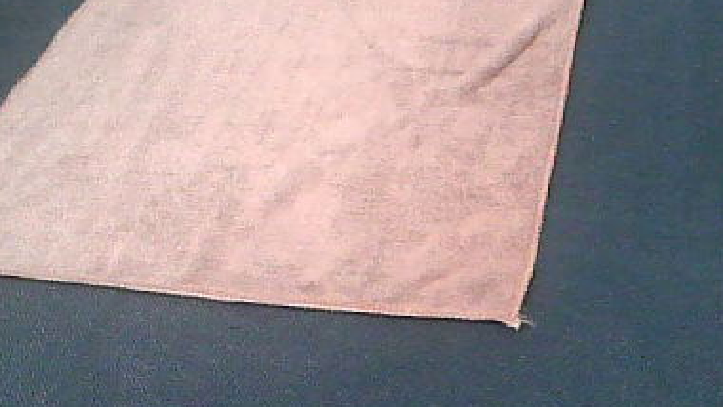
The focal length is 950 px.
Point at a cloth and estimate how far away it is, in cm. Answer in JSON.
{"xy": [284, 120], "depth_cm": 55.0}
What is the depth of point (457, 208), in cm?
50.0
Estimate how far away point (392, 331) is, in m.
0.449
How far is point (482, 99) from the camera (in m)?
0.556
